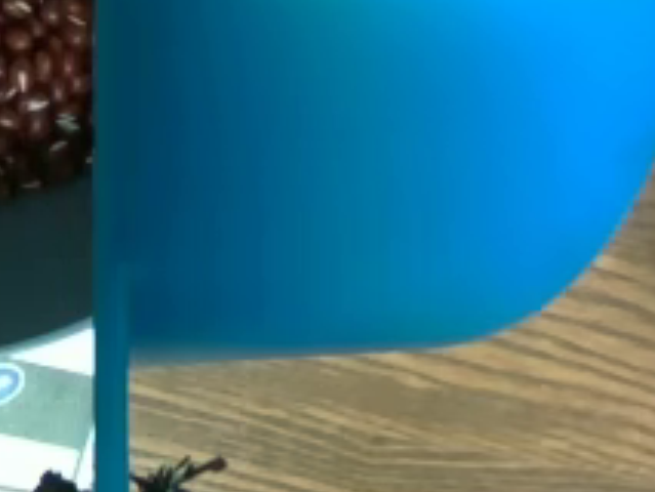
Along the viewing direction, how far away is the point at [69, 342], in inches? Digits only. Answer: 10.5
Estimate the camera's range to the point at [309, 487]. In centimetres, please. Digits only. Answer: 32.1
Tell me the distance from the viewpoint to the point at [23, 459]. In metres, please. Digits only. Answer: 0.274
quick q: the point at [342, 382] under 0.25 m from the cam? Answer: No.
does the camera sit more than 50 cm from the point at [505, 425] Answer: No.
